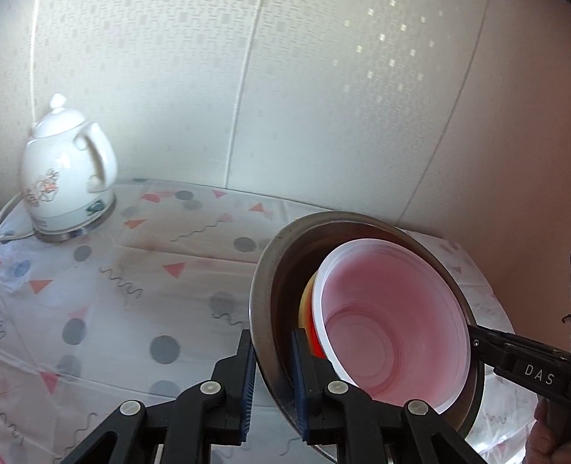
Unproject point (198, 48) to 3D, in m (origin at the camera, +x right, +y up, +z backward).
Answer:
(-0.123, 0.281, -0.308)

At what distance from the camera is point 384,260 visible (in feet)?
0.54

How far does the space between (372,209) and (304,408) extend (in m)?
0.53

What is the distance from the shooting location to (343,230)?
0.17 metres

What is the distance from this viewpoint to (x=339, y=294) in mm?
161

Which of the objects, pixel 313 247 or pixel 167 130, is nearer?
pixel 313 247

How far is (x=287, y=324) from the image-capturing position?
0.421ft

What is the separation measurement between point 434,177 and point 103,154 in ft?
1.97

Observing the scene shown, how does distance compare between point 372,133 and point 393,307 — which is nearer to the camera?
point 393,307

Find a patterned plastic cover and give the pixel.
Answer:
[125, 294]

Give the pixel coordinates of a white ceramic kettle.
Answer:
(67, 170)

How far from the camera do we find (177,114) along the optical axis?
0.37 metres

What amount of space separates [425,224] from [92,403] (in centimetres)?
71.0

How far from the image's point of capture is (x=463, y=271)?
0.47m

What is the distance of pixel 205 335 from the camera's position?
0.24m

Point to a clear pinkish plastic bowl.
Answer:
[394, 328]

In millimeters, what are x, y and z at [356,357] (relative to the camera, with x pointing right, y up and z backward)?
(48, -82, -156)

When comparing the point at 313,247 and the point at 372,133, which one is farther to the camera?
the point at 372,133

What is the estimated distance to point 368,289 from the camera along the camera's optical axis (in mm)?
170

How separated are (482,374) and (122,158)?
0.55 m

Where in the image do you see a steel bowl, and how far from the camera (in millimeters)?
(274, 286), 127 millimeters
